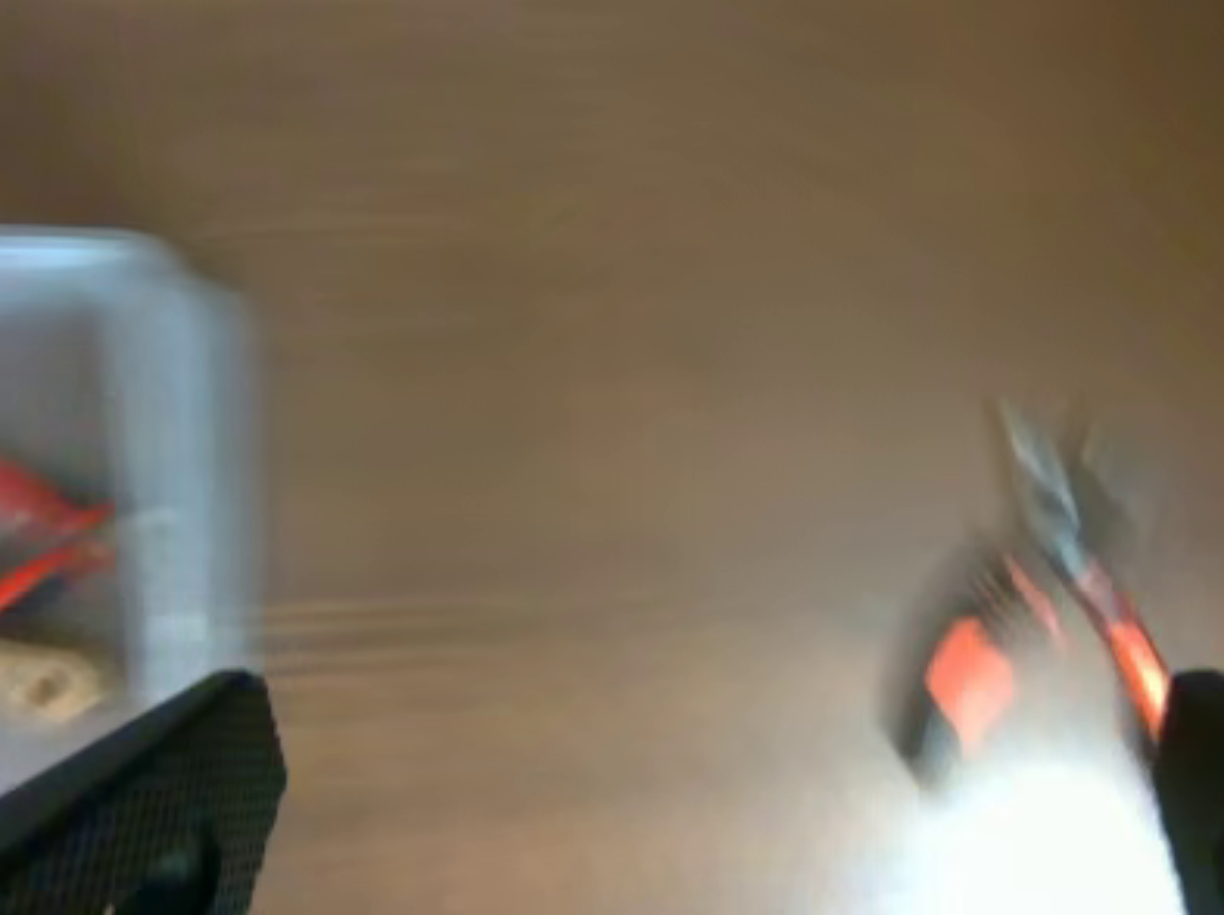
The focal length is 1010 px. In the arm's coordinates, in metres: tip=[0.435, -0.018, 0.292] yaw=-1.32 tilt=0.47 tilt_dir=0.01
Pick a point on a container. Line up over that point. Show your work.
Container: at (38, 343)
Going straight down, the gripper lands at: (614, 460)
Error right in the image ≈ -0.218 m
Error up in the image ≈ 0.044 m
Image right, in the arm's axes = (cos(yaw), sin(yaw)) = (cos(-1.32), sin(-1.32)) = (0.248, -0.969)
Image up, in the arm's axes = (-sin(yaw), cos(yaw)) = (0.969, 0.248)
Move = error right × image right + error up × image up = -0.218 × (0.248, -0.969) + 0.044 × (0.969, 0.248) = (-0.011, 0.222) m
Goal = tip + move = (0.435, -0.018) + (-0.011, 0.222) = (0.424, 0.204) m
Length of the move = √((-0.011)² + 0.222²) = 0.222 m
Lined up before the move (within 0.02 m)? 0.222 ≥ 0.02, so no
